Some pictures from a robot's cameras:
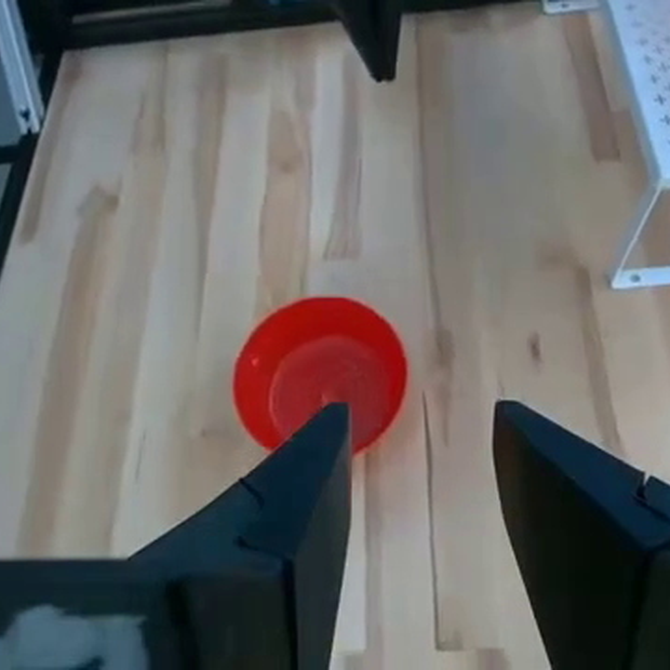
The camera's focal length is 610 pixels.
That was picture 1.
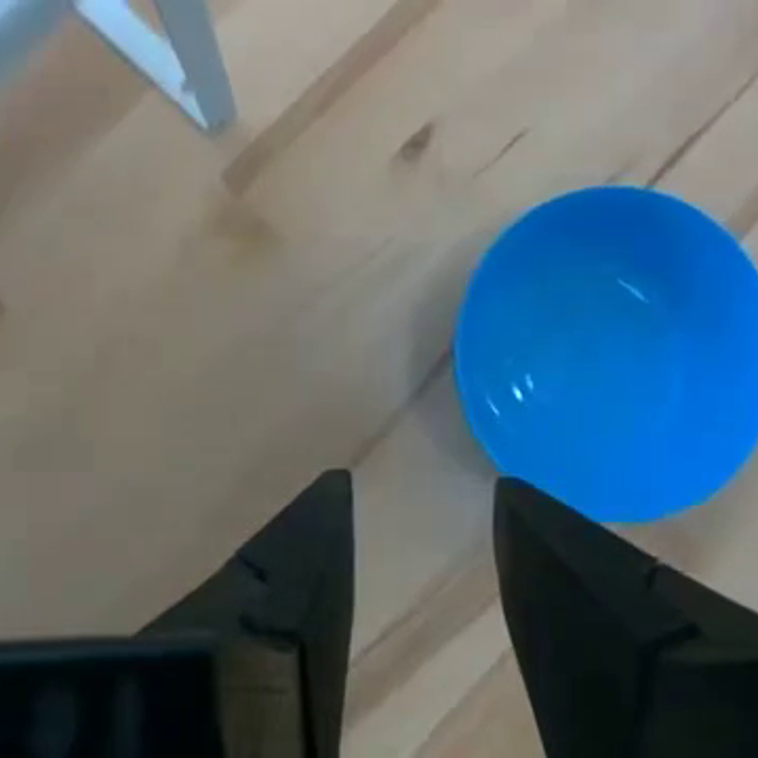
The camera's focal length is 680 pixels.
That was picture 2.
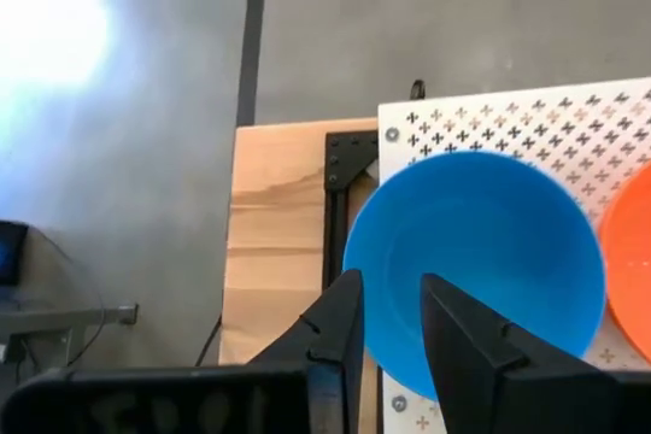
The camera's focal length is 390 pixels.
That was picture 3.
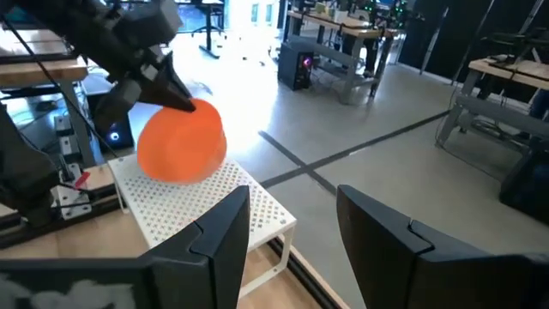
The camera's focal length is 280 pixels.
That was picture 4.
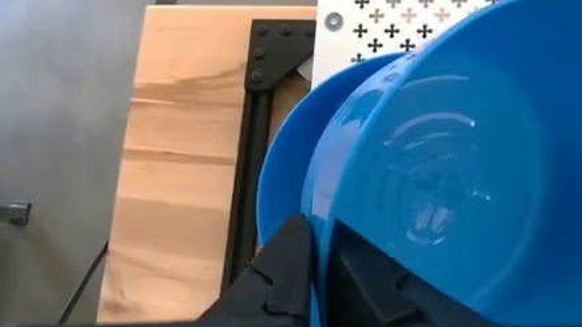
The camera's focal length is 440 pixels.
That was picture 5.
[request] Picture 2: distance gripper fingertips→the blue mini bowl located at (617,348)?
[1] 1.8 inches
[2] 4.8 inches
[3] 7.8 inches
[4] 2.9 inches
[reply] 3
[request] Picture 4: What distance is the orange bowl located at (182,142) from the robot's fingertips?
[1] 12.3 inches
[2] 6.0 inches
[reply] 1
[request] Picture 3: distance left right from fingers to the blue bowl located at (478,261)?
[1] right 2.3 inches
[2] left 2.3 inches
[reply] 1
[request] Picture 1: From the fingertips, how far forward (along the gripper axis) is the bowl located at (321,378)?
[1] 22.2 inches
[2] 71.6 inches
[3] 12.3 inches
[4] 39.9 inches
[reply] 3
